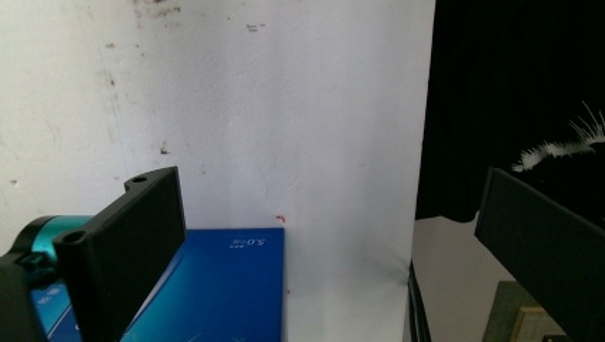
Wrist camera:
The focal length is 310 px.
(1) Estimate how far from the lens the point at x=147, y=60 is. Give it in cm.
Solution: 27.8 cm.
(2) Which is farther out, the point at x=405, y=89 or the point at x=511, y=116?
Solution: The point at x=511, y=116.
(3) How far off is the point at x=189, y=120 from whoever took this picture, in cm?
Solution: 29.6 cm.
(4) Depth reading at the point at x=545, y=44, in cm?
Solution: 32.6 cm.
